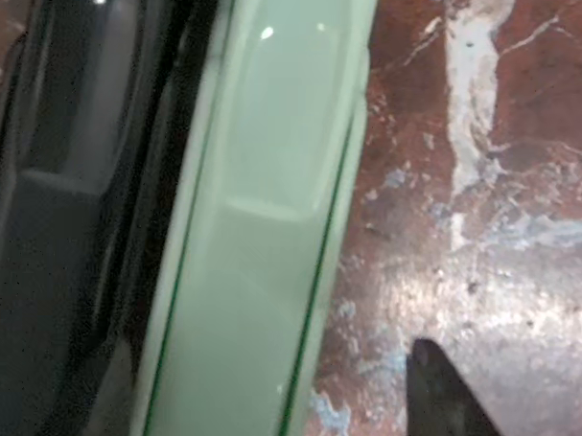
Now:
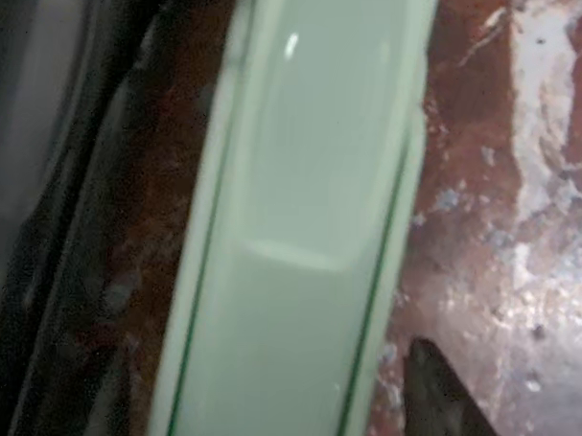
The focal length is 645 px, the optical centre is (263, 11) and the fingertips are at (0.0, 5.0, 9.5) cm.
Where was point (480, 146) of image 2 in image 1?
[422, 132]
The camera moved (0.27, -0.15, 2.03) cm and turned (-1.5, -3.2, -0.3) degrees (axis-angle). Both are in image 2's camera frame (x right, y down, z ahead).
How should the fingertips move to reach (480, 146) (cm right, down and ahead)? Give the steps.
Match in image 1: (422, 132)
Lens distortion: small
With the camera's turn undone = (422, 132) rotated by (1.5, 3.2, 0.3) degrees = (459, 117)
Disparity in y = 117 − 146 = -29 px
Pixels from centre = 117 − 11 = 106 px
Depth = (focal length × move down − pixels from centre × move ahead) / disparity = (645 × (-0.15) − 106 × 2.03) / (-29) = (-96.75 − 215.18) / (-29) = -311.93 / (-29) = 10.8 cm
Right of the camera ≈ 3.6 cm
Down from the camera ≈ 2.1 cm
From the fingertips = (right, down, depth) − fingertips = (3.6, 2.1, 10.8) − (0.0, 5.0, 9.5) = (3.6, -2.9, 1.3) cm
Between the fingers? no
